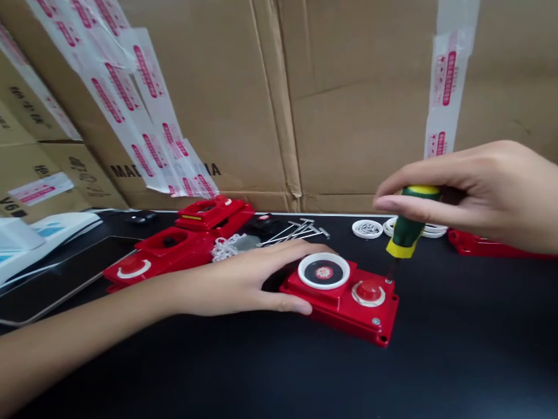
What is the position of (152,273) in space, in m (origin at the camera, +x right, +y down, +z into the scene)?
(-0.154, 0.104, 0.326)

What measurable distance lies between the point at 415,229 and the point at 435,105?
0.931 feet

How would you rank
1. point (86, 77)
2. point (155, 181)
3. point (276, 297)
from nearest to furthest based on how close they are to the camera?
point (276, 297) < point (86, 77) < point (155, 181)

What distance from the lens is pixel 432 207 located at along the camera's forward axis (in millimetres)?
127

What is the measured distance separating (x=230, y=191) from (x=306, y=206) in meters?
0.162

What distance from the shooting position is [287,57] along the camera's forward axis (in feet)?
1.002

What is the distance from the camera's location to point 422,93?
286 mm

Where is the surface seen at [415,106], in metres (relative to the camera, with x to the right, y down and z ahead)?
(0.204, -0.204, 0.300)

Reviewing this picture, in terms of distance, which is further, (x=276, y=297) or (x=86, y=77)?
(x=86, y=77)

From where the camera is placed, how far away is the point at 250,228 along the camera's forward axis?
0.410m

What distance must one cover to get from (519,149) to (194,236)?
1.197 ft

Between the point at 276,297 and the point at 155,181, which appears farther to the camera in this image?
the point at 155,181

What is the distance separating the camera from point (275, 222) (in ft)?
1.353

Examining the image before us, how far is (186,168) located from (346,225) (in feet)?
1.117

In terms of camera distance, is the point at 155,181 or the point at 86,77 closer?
the point at 86,77

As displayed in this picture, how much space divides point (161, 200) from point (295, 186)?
301mm

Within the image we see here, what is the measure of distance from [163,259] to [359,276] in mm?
242

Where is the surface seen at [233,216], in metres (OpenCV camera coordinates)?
(-0.081, 0.016, 0.454)

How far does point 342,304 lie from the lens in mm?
224

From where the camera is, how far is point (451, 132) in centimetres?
30.8

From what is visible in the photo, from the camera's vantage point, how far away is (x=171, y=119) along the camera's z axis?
41.0 cm

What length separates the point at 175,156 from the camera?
0.463 meters

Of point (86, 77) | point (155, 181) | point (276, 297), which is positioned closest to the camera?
point (276, 297)
